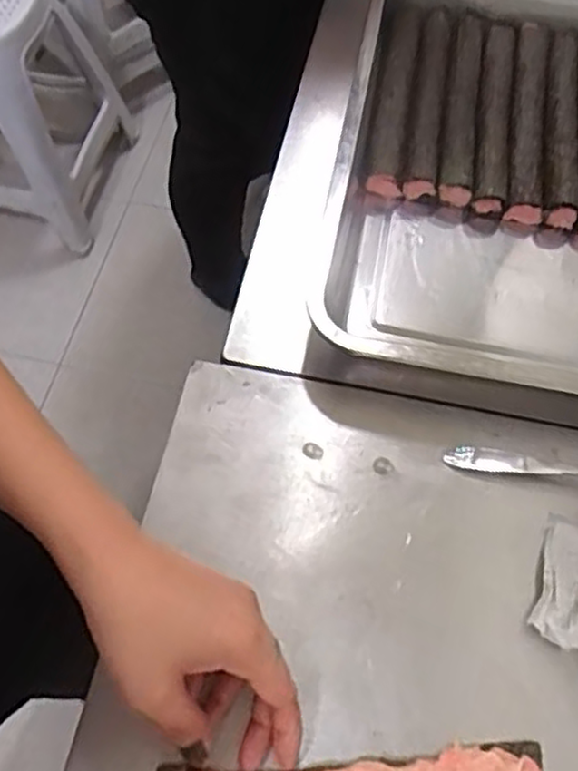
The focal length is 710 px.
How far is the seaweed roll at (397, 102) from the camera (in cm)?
59.4
